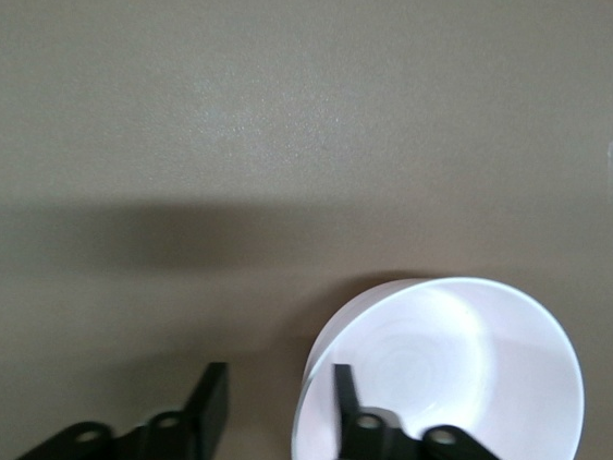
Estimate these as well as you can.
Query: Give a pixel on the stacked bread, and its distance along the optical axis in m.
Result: No stacked bread in view, so I can't say.
